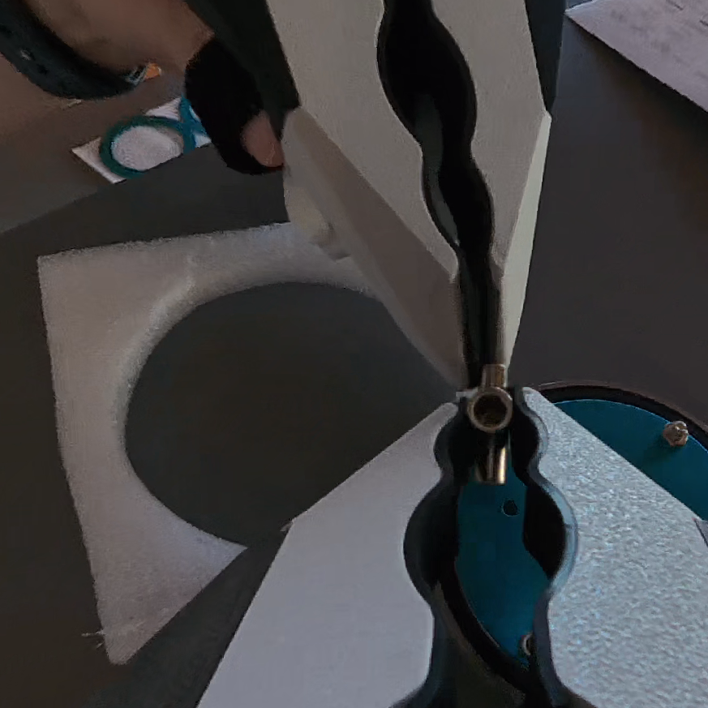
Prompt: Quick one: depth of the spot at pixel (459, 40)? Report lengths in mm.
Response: Somewhere near 155 mm.

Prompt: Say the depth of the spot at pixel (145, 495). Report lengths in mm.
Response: 187 mm from the camera.

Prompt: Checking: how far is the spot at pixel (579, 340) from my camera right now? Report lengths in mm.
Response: About 220 mm from the camera.

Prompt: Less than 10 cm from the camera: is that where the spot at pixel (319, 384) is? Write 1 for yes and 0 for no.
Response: 0

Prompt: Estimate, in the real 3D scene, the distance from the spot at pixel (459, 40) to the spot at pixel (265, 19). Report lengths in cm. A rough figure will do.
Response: I'd say 4 cm.

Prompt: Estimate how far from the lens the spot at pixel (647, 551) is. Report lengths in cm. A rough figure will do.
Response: It's 8 cm away.

